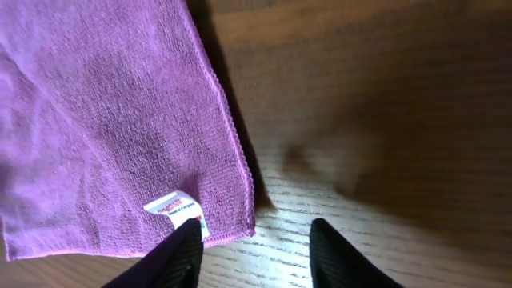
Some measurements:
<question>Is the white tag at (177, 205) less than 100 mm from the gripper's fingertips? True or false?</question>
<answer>True</answer>
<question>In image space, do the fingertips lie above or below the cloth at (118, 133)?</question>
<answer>Below</answer>
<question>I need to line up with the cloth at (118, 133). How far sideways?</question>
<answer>7.4 cm left</answer>
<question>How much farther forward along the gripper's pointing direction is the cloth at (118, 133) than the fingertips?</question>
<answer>Approx. 5.8 cm</answer>
